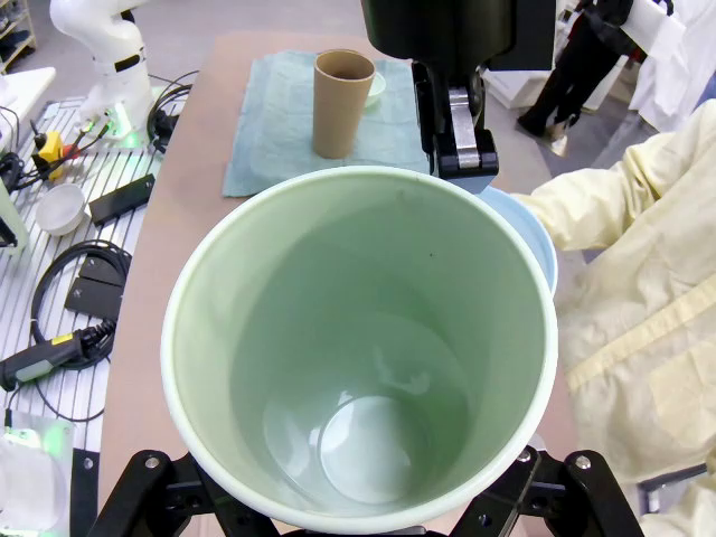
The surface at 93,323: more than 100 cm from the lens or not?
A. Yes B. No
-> B
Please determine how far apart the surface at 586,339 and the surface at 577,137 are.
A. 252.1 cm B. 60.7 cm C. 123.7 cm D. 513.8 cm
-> A
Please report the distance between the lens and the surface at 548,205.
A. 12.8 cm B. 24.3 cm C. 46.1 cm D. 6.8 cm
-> C
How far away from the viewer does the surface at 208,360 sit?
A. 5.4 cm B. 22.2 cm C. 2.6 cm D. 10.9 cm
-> D
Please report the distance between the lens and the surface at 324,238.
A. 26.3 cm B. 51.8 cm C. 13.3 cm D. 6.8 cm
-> C
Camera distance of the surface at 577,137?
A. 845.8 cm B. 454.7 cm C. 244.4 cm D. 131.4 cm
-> C
